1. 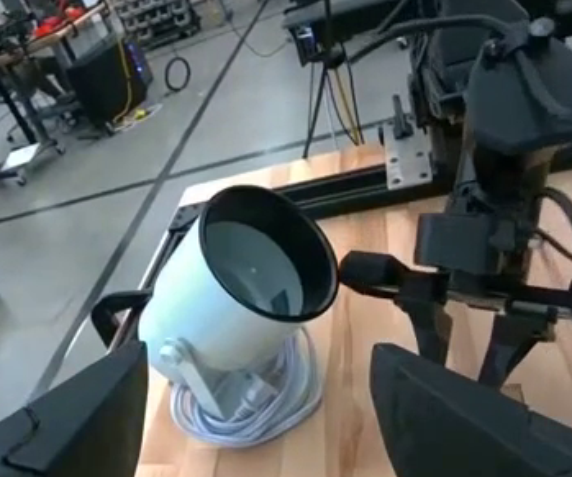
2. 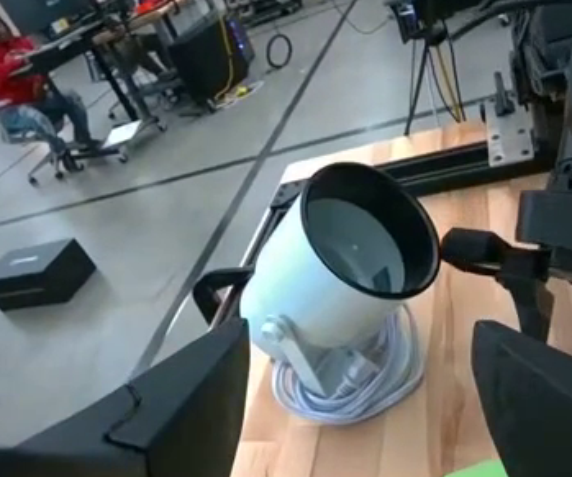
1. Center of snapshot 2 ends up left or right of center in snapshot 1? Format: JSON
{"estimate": "left"}
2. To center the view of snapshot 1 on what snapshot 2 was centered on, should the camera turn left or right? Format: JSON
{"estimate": "left"}
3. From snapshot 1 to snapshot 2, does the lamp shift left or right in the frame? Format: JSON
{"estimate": "right"}
